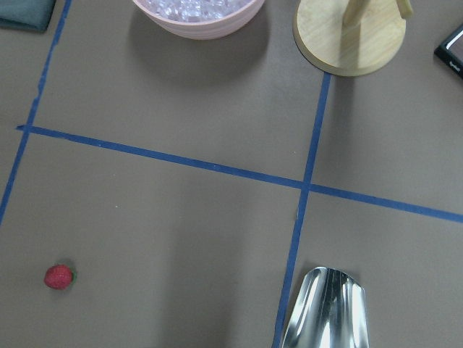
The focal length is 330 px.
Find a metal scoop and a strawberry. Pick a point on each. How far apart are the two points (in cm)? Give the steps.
Metal scoop: at (325, 308), depth ≈ 39.3 cm
Strawberry: at (58, 276), depth ≈ 41.9 cm
Difference in the image plane ≈ 32.9 cm
Depth difference = 41.9 - 39.3 = 2.6 cm
Distance = √(difference in the image plane² + depth difference²) = √(32.9² + 2.6²) = 33.0 cm
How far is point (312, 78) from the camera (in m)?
0.459
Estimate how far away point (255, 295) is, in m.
0.420
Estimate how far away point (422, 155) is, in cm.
43.0
